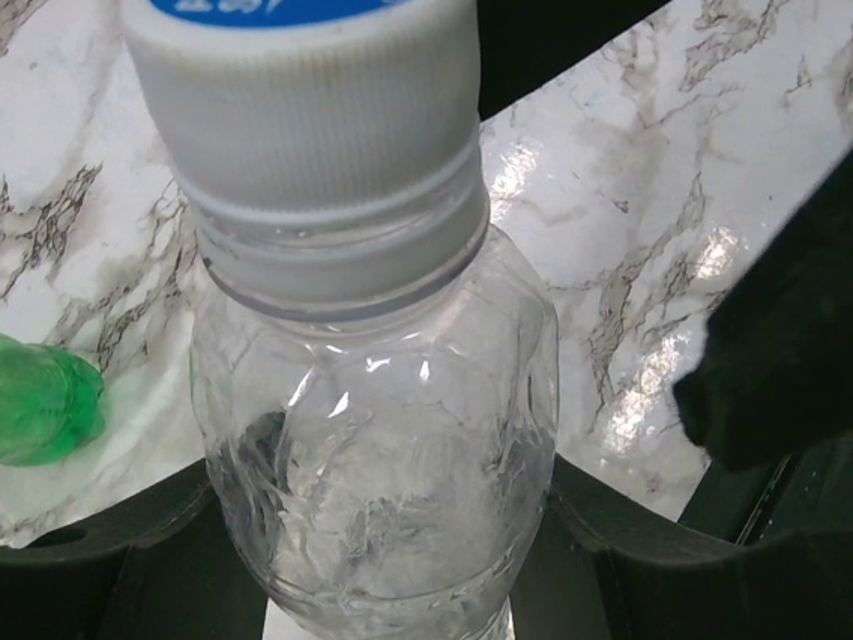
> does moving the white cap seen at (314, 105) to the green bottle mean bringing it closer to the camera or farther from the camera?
Farther
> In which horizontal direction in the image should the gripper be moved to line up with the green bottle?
Left
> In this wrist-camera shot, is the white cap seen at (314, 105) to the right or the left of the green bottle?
Right
